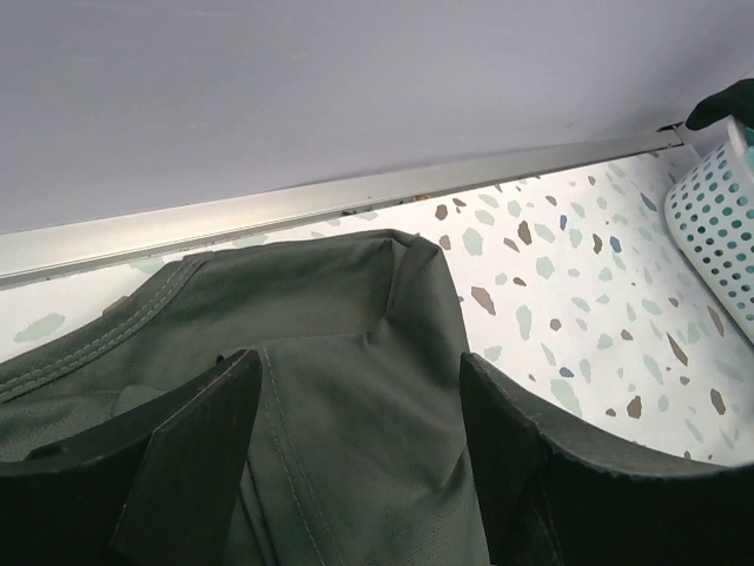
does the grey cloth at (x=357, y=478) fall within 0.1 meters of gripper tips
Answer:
Yes.
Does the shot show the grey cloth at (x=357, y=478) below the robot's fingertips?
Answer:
Yes.
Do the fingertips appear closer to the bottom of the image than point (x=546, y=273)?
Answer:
Yes.
